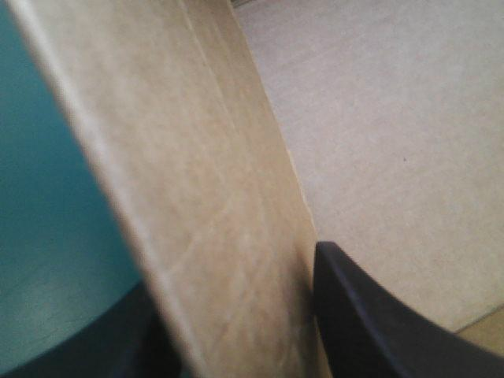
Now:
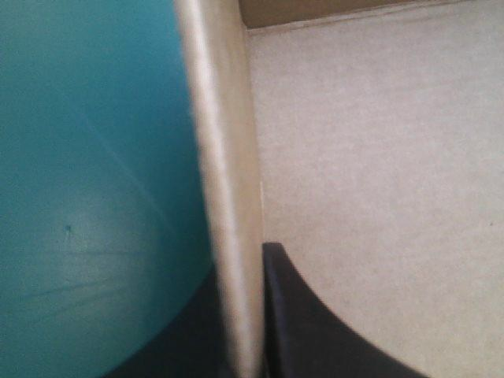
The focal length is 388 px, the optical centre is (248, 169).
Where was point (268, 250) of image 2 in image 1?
on the gripper
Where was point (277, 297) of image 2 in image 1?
on the gripper
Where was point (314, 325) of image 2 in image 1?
on the gripper
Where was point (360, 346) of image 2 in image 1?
on the gripper
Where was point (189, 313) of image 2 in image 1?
on the gripper
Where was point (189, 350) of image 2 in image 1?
on the gripper
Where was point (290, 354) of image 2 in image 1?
on the gripper
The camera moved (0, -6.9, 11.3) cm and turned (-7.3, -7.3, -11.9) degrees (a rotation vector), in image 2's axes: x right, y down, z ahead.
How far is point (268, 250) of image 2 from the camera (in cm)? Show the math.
Same point in image 1: it moves with the camera, so can't triangulate
Estimated depth ≈ 11.0 cm
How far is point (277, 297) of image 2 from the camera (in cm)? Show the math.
Same point in image 1: it moves with the camera, so can't triangulate
Estimated depth ≈ 8.5 cm
